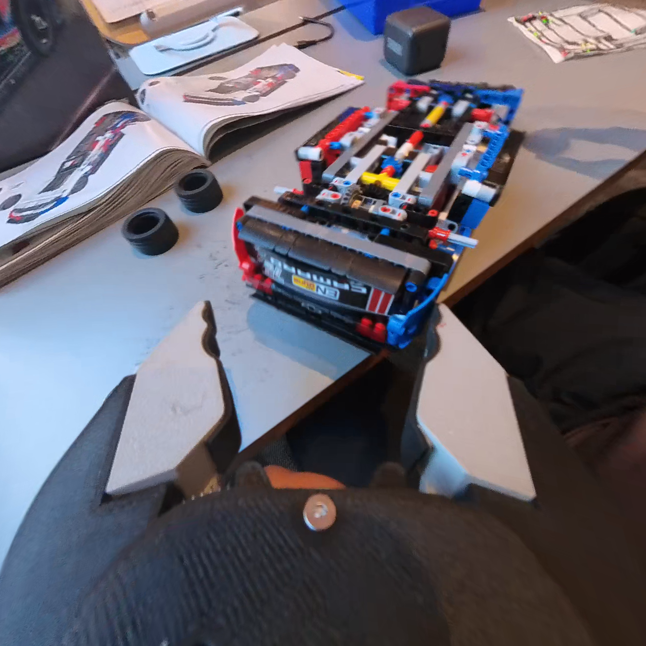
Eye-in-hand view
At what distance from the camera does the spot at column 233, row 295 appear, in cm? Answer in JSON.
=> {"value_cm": 22.9}
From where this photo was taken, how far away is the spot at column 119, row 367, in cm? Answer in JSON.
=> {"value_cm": 20.7}
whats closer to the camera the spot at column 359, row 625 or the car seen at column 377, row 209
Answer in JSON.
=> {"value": "spot at column 359, row 625"}
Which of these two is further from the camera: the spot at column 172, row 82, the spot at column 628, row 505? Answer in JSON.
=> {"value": "spot at column 172, row 82"}
